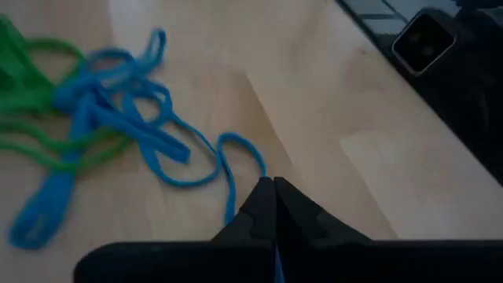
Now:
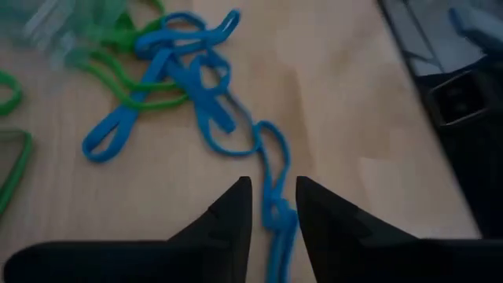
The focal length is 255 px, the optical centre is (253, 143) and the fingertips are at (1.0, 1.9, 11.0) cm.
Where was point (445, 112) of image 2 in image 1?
[413, 63]
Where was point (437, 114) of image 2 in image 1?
[406, 68]
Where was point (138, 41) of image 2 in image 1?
[55, 96]
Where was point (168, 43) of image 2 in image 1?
[92, 87]
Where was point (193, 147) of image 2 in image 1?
[148, 190]
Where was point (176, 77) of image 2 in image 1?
[108, 120]
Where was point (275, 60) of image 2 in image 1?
[219, 67]
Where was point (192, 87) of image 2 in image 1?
[130, 125]
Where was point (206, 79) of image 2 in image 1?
[145, 112]
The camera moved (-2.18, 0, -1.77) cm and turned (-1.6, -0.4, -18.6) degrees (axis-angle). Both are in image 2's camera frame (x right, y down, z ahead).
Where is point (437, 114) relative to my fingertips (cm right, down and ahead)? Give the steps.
In image 1: (406, 68)
Lens distortion: small
With the camera's turn undone = (406, 68) rotated by (1.6, 0.4, 18.6) degrees = (427, 114)
Parallax in x = 427 - 437 = -10 px
Pixels from centre = 427 - 253 = 174 px
Depth = (focal length × move right - pixels from centre × move ahead) / parallax = (255 × (-2.18) - 174 × (-1.77)) / (-10) = (-555.9 - (-307.98)) / (-10) = -247.92 / (-10) = 24.8 cm
Right of the camera ≈ 18.1 cm
Down from the camera ≈ -2.9 cm
From the fingertips = (right, down, depth) - fingertips = (18.1, -2.9, 24.8) - (1.0, 1.9, 11.0) = (17.1, -4.8, 13.8) cm
Is that point where the fingertips would close? no
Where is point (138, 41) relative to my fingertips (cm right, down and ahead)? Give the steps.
In image 1: (55, 96)
Lens distortion: small
With the camera's turn undone = (55, 96) rotated by (1.6, 0.4, 18.6) degrees = (83, 28)
Parallax in x = 83 - 138 = -55 px
Pixels from centre = 83 - 253 = -170 px
Depth = (focal length × move right - pixels from centre × move ahead) / parallax = (255 × (-2.18) - (-170) × (-1.77)) / (-55) = (-555.9 - 300.9) / (-55) = -856.8 / (-55) = 15.6 cm
Right of the camera = (x - centre x) × depth / focal length = (138 - 253) × 15.6 / 255 = -7.0 cm
Down from the camera = (y - centre y) × depth / focal length = (41 - 143) × 15.6 / 255 = -6.2 cm
From the fingertips = (right, down, depth) - fingertips = (-7.0, -6.2, 15.6) - (1.0, 1.9, 11.0) = (-8.0, -8.1, 4.6) cm
Is that point where the fingertips would close? no
